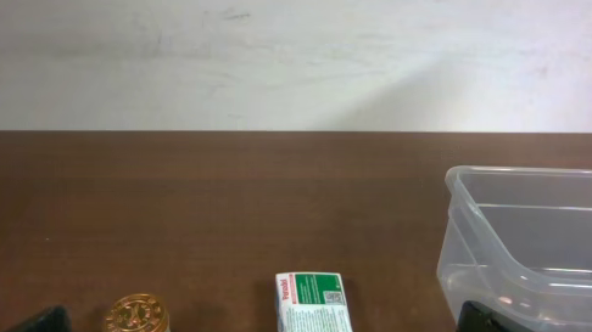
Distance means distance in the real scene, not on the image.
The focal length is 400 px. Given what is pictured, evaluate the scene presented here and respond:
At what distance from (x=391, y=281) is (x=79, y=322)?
0.849 feet

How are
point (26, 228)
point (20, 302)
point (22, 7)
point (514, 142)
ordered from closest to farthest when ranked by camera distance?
point (20, 302) → point (26, 228) → point (22, 7) → point (514, 142)

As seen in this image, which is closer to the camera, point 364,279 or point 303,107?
point 364,279

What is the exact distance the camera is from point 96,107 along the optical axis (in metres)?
0.60

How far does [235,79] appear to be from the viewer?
1.954 ft

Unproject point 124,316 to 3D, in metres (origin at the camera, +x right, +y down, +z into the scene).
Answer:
(-0.107, 0.094, 0.234)

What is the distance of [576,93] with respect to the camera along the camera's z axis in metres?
0.64

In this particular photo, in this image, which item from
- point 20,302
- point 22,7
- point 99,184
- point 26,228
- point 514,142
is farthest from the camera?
point 514,142

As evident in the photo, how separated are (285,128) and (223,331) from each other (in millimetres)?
396

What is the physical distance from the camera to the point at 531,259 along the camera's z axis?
0.36 m

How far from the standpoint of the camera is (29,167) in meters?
0.50

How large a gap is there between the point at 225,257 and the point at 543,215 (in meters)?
0.28

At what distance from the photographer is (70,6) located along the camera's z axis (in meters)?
0.53

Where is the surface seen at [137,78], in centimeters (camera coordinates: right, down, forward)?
(-23.9, -13.2, 58.5)

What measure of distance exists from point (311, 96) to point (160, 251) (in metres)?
0.35

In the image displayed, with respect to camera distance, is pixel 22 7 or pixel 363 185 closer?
pixel 363 185

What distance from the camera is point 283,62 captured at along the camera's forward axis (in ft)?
1.93

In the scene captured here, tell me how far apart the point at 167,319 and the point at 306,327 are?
91 mm

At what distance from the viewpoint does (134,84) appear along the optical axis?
1.931 ft

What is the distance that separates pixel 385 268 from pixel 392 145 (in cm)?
27.8

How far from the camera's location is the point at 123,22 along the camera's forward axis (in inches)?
21.60

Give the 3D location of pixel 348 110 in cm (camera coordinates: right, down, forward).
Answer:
(8.1, -8.7, 63.0)

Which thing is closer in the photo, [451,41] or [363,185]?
[363,185]
